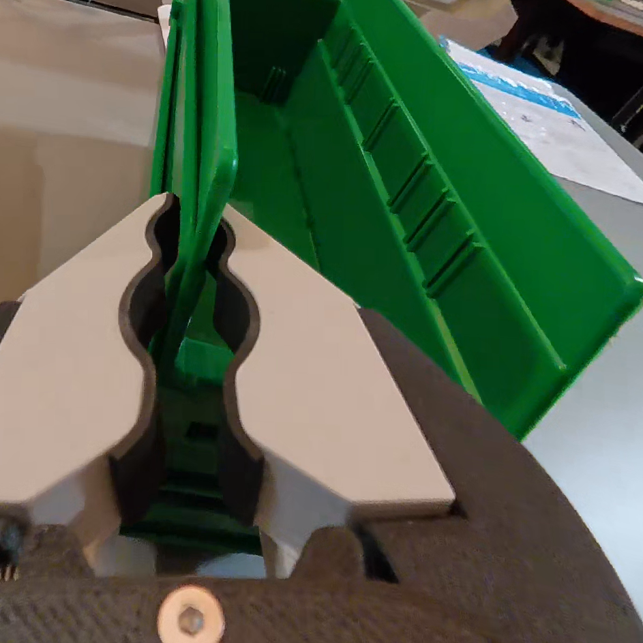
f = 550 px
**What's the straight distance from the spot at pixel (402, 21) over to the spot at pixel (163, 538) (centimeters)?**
25.0

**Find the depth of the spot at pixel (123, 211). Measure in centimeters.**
31.9

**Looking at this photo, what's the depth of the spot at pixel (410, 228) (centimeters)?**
22.1

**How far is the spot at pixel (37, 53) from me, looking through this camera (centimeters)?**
38.4

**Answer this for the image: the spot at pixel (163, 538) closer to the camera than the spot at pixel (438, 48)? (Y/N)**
Y

